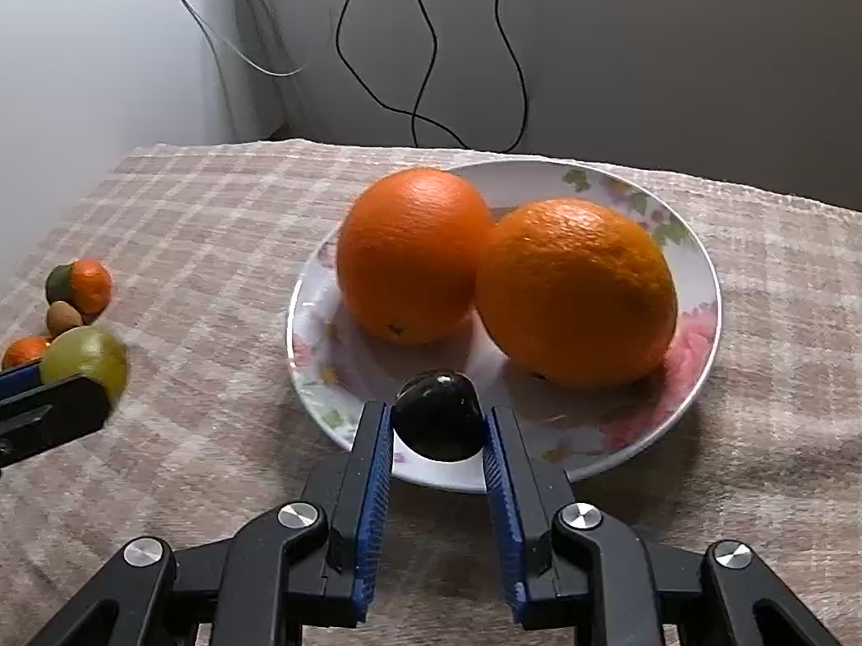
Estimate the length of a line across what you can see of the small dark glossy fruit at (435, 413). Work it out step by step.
Real size ≈ 2.3 cm
Edges: (429, 373), (444, 462)
Apparent size = √((444 − 429)² + (462 − 373)²) = 90 px
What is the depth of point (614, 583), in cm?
6.2
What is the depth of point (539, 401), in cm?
18.9
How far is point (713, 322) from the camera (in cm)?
16.7
